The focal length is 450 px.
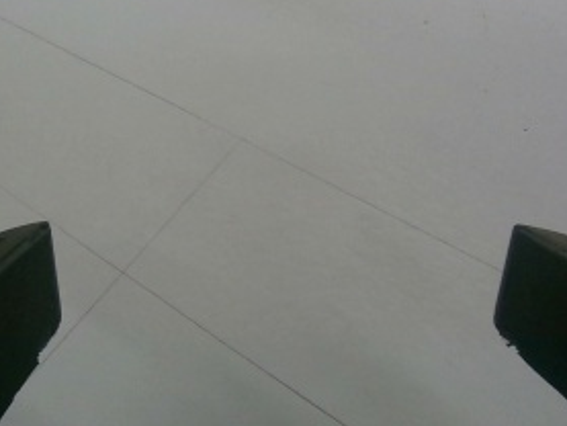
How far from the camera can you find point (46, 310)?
82mm

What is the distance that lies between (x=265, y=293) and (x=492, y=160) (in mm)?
137

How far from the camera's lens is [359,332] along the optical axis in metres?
0.184

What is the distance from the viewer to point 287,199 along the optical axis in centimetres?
21.6

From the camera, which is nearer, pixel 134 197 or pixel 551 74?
pixel 134 197

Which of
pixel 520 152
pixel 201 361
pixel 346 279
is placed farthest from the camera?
pixel 520 152

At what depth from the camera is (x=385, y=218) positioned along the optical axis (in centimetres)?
21.4

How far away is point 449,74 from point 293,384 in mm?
199

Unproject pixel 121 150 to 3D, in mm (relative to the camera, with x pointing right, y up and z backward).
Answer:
(-85, 33, -225)

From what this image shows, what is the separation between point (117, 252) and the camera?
194 mm

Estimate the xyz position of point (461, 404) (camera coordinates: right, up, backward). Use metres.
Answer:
(0.066, -0.072, -0.173)

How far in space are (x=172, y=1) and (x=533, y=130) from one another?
0.234 m

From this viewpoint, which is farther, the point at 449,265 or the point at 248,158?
the point at 248,158

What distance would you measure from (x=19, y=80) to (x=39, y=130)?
45 mm

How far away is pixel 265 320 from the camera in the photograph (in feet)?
0.602

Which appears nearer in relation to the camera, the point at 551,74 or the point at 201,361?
the point at 201,361

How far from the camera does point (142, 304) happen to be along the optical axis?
0.598ft

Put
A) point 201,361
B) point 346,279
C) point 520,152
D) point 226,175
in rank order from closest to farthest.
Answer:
1. point 201,361
2. point 346,279
3. point 226,175
4. point 520,152

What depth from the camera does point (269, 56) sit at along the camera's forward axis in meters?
0.270

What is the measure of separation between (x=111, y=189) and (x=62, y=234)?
32 mm

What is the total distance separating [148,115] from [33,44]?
0.332 feet

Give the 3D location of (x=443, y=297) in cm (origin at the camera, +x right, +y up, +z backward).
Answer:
(6.7, -3.6, -19.5)

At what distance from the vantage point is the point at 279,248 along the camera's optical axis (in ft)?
0.662
